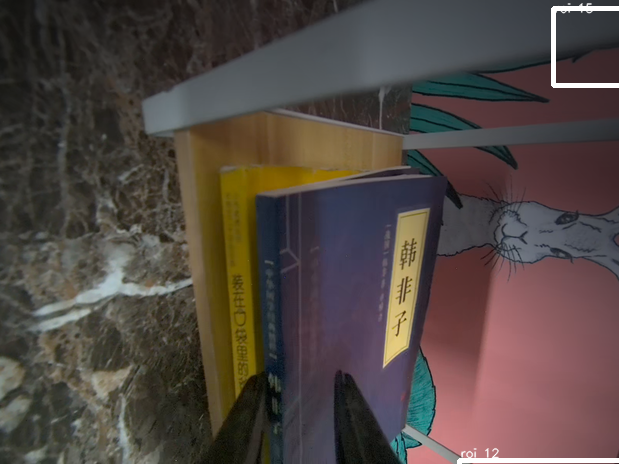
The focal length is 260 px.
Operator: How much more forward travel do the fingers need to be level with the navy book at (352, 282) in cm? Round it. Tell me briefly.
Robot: 3 cm in the pointing direction.
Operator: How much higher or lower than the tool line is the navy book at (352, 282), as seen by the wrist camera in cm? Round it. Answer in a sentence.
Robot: Jog 2 cm up.
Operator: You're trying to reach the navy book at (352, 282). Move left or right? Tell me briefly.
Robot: Right, no doubt.
